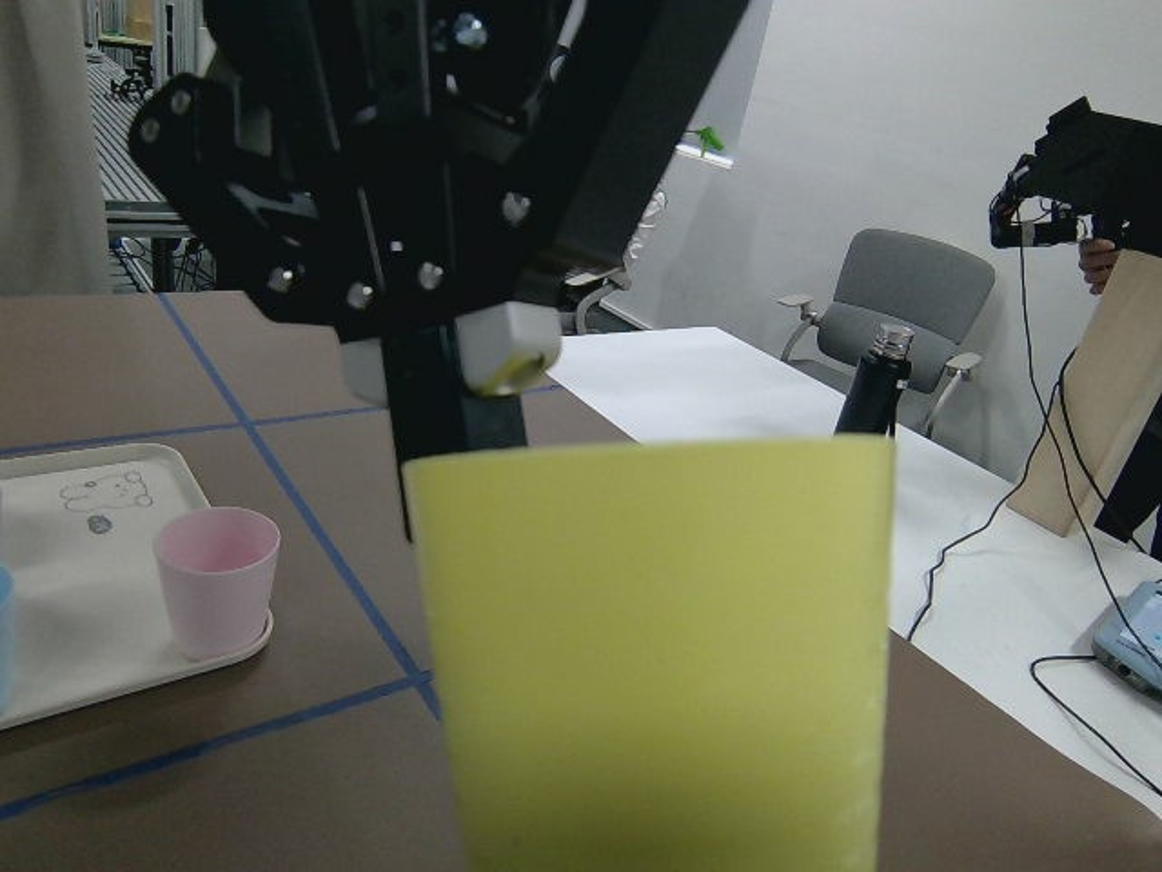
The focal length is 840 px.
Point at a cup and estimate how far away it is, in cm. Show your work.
Pixel: (215, 553)
Opposite edges: (216, 507), (216, 654)
Apparent span = 654 - 507 = 147 px
Physical span ≈ 9.8 cm
Depth = focal length × physical span / apparent span = 840 × 9.8 / 147 = 56.0 cm
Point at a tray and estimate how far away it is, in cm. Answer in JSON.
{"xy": [82, 513], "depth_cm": 68.2}
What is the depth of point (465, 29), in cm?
18.3
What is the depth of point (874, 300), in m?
2.655
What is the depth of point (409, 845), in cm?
47.0
